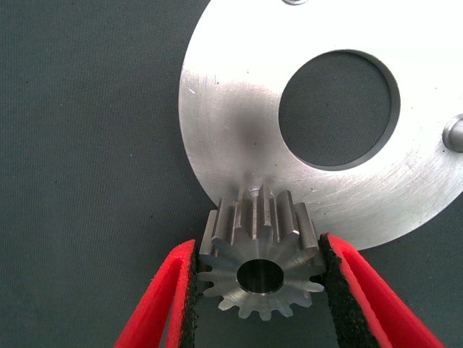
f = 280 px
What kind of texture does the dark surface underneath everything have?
Fine ribbed lines
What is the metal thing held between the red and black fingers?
It is a small gear with a hole through its center.
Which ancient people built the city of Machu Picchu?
The Inca
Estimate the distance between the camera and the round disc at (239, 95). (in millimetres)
117mm
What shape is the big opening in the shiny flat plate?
The opening is round.
